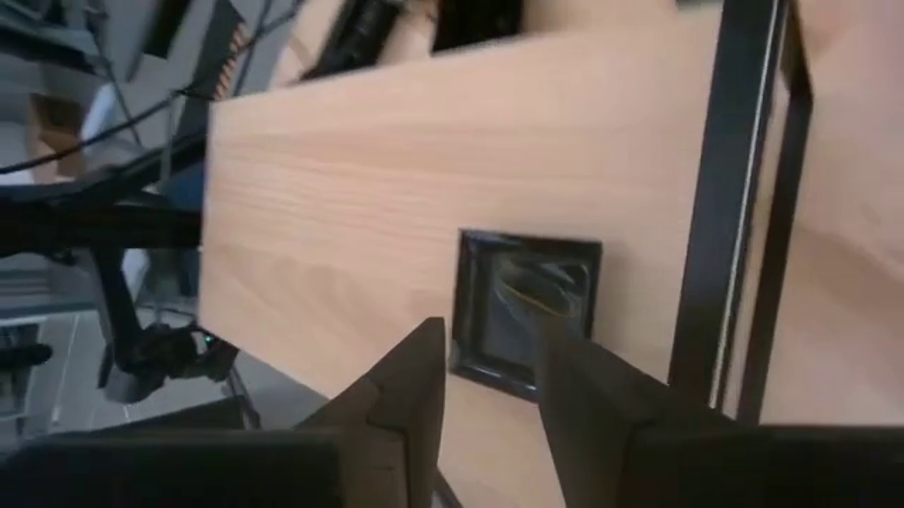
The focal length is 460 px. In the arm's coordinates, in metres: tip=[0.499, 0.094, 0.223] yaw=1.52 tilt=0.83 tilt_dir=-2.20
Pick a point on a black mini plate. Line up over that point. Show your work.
Black mini plate: pixel (528, 275)
Spot straight below the gripper: (627, 317)
Gap right in the image ≈ -0.032 m
Gap up in the image ≈ 0.015 m
Image right, in the arm's axes = (cos(yaw), sin(yaw)) = (cos(1.52), sin(1.52)) = (0.051, 0.999)
Image up, in the arm's axes = (-sin(yaw), cos(yaw)) = (-0.999, 0.051)
Move = gap right × image right + gap up × image up = -0.032 × (0.051, 0.999) + 0.015 × (-0.999, 0.051) = (-0.017, -0.031) m
Goal = tip + move = (0.499, 0.094) + (-0.017, -0.031) = (0.482, 0.063) m
Distance to move = √((-0.017)² + (-0.031)²) = 0.035 m
Lined up before moving (within 0.02 m)? 0.035 ≥ 0.02, so no
